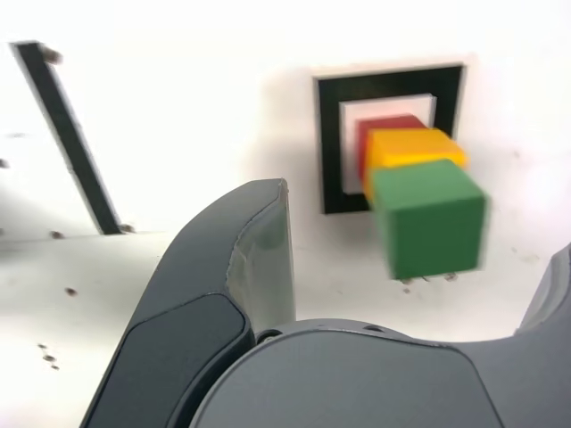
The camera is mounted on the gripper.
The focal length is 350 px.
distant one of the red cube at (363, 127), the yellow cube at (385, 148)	The red cube
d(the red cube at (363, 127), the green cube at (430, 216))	11.3 cm
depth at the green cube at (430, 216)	15.1 cm
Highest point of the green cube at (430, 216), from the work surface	11.4 cm
